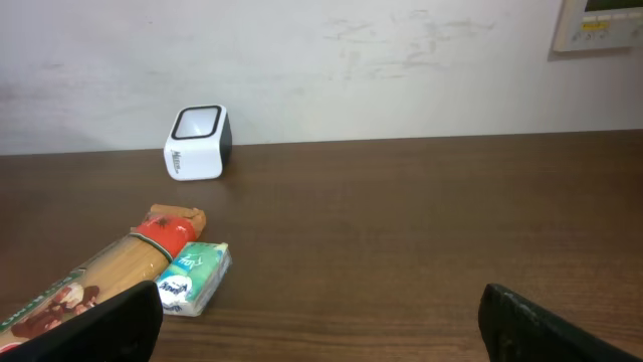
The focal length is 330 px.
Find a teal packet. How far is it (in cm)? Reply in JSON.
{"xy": [188, 282], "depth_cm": 29.9}
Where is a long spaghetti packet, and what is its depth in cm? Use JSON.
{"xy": [135, 259], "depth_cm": 32.5}
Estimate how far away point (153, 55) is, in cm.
57.9
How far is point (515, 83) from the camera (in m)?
0.559
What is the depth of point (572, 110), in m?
0.574
